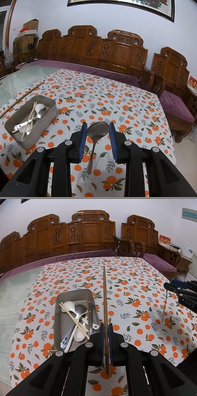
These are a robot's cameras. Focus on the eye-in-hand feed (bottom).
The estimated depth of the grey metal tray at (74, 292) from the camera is 33.2cm.
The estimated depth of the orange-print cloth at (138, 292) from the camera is 40.1cm.
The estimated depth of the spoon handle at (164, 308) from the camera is 32.5cm.
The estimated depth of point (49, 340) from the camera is 24.2cm.
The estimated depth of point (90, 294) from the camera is 32.7cm.
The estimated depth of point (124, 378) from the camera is 16.6cm.
